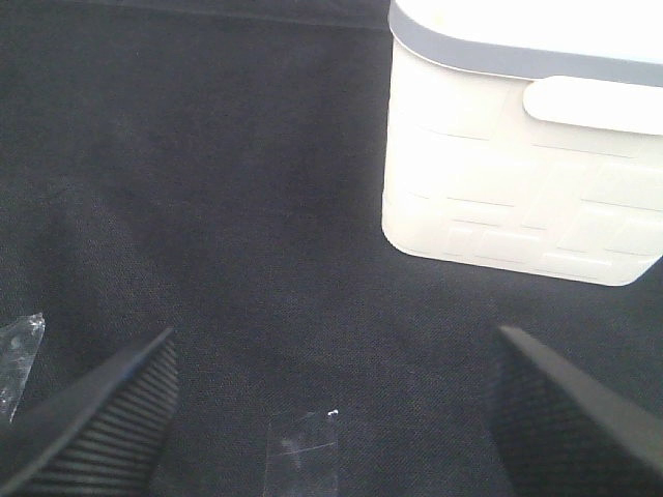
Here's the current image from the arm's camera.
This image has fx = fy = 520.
Input: Report the depth value at the spot at (627, 451). Answer in cm. Format: JSON
Output: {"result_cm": 7.0}
Input: Compared to the spot at (102, 298), how much farther from the lens is the spot at (341, 126) (cm)? Format: JSON
Output: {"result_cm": 13.8}
Input: Need to know if the spot at (584, 27) is further from the camera than the spot at (649, 60). Format: JSON
Output: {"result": true}
